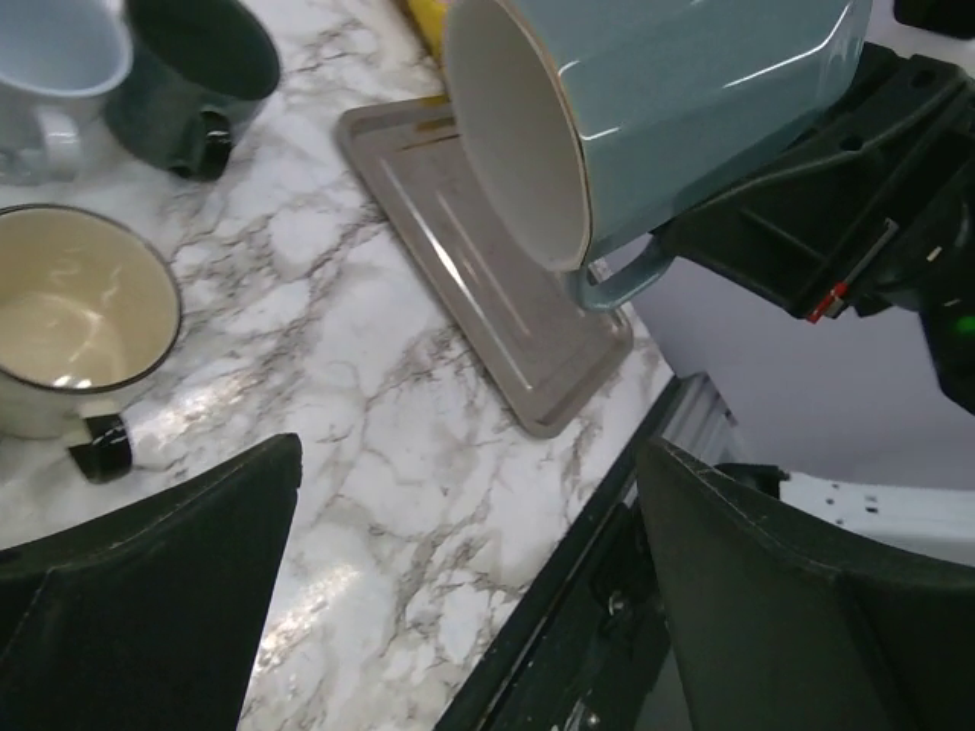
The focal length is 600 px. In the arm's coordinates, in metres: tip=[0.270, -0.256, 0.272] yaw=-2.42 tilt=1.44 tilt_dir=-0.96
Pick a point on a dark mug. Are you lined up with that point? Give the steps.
Dark mug: at (197, 63)
Where the gripper would land if lowered vertically: (171, 590)
Error right in the picture ≈ -0.082 m (measured parallel to the ground, though from here the point appears right of the landing spot)
Error up in the picture ≈ 0.313 m
Picture right, in the arm's axes = (cos(yaw), sin(yaw)) = (cos(-2.42), sin(-2.42)) = (-0.751, -0.661)
Picture up, in the arm's axes = (-sin(yaw), cos(yaw)) = (0.661, -0.751)
Move = error right × picture right + error up × picture up = -0.082 × (-0.751, -0.661) + 0.313 × (0.661, -0.751) = (0.268, -0.181) m
Target = tip + move = (0.270, -0.256) + (0.268, -0.181) = (0.538, -0.437) m
Distance to move = √(0.268² + (-0.181)²) = 0.323 m
Lined up (within 0.02 m)? 0.323 ≥ 0.02, so no
